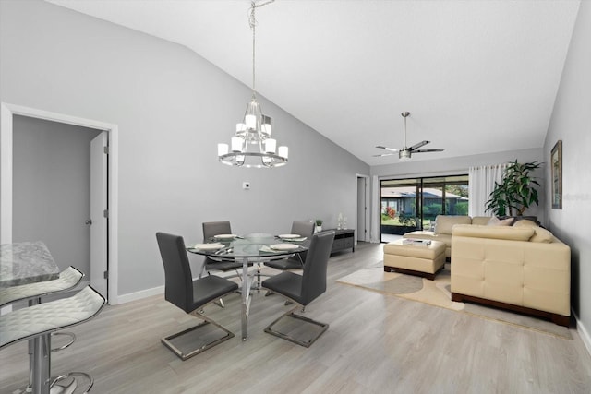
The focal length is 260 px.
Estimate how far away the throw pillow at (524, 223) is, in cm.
386.3
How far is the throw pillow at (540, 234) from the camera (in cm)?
270.4
